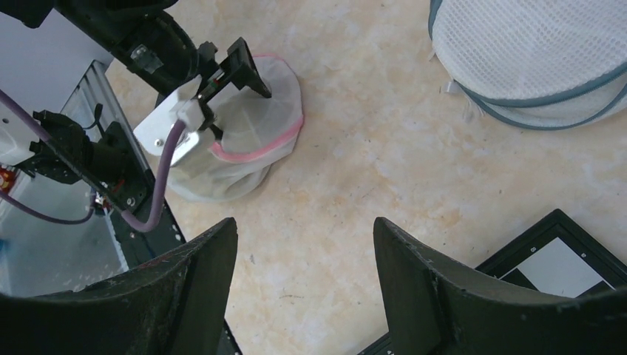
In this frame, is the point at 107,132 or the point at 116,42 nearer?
the point at 116,42

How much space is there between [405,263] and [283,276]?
0.284 m

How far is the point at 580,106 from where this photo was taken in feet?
0.760

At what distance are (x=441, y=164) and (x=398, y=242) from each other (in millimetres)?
215

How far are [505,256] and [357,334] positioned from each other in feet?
0.508

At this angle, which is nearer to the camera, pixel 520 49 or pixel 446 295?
pixel 446 295

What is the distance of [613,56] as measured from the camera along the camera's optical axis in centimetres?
21.6

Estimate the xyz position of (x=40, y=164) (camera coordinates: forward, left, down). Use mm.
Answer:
(432, 374, -21)

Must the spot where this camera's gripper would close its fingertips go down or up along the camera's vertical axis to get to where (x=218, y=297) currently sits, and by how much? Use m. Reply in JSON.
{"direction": "down", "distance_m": 0.023}

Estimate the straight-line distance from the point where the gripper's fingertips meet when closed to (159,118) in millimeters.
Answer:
167

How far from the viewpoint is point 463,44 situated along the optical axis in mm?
279

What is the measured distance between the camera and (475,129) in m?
0.292

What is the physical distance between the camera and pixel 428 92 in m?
0.320

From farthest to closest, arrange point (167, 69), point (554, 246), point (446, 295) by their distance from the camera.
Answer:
point (167, 69)
point (554, 246)
point (446, 295)

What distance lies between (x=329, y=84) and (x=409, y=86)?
0.097 metres

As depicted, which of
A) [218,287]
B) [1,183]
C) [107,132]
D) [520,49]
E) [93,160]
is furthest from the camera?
[1,183]

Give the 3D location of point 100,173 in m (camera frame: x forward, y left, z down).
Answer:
(0.509, 0.342, -0.010)

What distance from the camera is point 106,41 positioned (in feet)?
0.879

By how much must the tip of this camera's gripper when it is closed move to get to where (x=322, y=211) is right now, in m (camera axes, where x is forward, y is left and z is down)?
(0.206, -0.014, 0.015)

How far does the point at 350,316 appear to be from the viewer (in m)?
0.318

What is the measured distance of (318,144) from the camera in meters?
0.373

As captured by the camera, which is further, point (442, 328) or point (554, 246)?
point (554, 246)

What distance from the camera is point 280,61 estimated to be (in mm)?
422

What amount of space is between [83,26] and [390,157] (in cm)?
29.2

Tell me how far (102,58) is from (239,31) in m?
0.426

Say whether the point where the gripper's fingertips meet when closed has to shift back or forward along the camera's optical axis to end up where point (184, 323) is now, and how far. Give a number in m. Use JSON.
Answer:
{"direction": "back", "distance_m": 0.064}

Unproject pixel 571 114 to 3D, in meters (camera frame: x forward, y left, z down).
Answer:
(0.237, -0.194, -0.049)
